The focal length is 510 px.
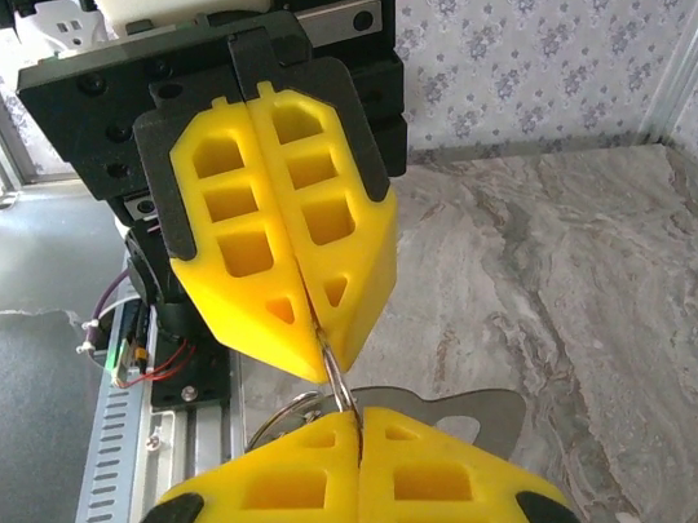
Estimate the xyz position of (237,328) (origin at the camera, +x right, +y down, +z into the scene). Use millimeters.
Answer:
(-24, 14, 110)

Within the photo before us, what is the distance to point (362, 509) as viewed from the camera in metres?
0.062

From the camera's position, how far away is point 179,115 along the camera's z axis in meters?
0.117

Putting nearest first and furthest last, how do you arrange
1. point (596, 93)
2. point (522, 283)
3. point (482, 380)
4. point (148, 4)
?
point (148, 4), point (482, 380), point (522, 283), point (596, 93)

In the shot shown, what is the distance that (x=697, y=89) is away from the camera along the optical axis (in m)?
0.790

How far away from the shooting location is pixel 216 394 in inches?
18.30

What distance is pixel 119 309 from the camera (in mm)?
546

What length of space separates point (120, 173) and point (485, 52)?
0.690 metres

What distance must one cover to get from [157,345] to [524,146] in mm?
665

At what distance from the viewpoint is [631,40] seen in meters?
0.752

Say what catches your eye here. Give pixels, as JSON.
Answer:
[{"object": "keyring", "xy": [338, 382]}, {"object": "flat grey key", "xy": [469, 410]}]

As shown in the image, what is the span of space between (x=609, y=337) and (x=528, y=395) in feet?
0.415

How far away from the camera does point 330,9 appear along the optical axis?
0.139m

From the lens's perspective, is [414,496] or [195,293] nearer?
[414,496]

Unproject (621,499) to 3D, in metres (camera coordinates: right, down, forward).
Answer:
(0.221, 0.193, 0.410)

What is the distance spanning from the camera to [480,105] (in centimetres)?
78.0

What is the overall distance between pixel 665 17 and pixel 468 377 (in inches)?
25.47

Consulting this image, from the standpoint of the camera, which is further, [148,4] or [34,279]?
[34,279]
